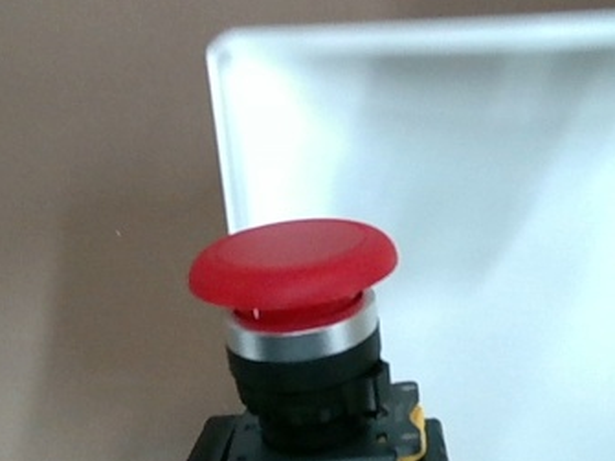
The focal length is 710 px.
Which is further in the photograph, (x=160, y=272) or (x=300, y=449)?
(x=160, y=272)

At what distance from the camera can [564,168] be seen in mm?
231

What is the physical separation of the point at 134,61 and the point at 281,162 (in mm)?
152

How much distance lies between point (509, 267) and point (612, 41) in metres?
0.09

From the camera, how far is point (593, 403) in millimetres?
265

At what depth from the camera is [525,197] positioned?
237mm

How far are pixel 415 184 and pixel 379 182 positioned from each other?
0.50 inches

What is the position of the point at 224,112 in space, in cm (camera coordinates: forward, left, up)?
(21.7, 2.5, 3.6)

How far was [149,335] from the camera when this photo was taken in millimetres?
396

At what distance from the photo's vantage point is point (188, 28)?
1.114 feet

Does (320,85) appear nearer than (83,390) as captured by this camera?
Yes

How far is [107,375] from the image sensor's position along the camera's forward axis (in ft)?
1.33

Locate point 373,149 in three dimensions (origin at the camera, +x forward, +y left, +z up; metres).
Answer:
(0.233, -0.022, 0.027)

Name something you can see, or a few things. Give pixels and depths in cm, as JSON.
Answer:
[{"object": "red button", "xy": [294, 274], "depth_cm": 13.3}]

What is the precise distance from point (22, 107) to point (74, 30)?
0.154 ft

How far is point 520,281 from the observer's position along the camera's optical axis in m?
0.25

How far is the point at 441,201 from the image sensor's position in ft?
0.79

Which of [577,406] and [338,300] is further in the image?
[577,406]
